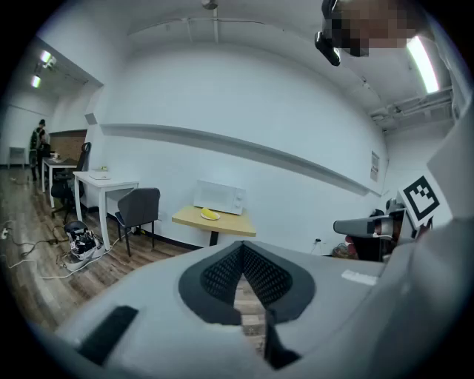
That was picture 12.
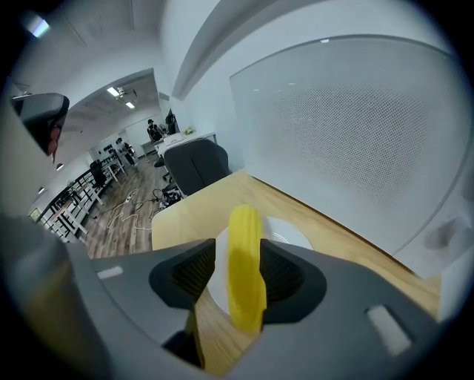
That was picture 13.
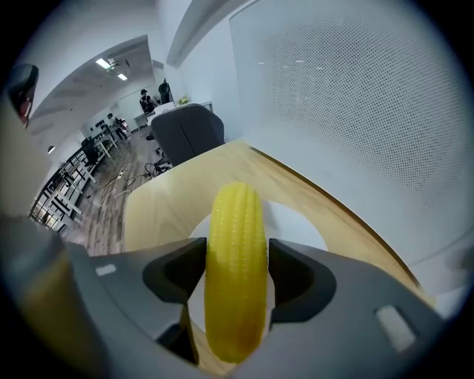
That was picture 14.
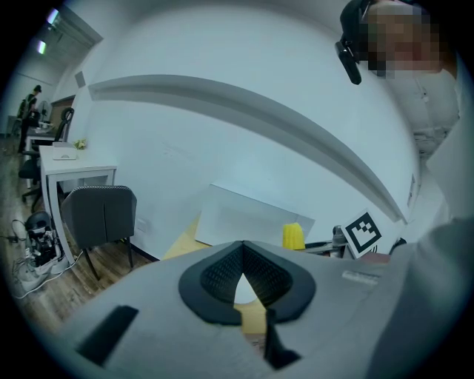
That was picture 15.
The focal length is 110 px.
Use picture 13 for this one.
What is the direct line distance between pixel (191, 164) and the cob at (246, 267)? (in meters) Approximately 0.67 metres.
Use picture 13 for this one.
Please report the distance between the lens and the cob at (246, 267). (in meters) 0.12 metres or so.
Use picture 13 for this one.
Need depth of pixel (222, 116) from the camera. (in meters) It's 0.87 metres away.
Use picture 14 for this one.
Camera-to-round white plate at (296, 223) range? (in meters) Roughly 0.12 metres.
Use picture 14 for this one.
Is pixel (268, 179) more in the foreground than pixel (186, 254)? no
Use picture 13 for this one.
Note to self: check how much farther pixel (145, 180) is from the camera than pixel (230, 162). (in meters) Around 1.28 metres deeper.
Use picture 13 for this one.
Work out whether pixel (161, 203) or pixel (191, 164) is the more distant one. pixel (161, 203)
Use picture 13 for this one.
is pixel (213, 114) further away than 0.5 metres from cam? yes
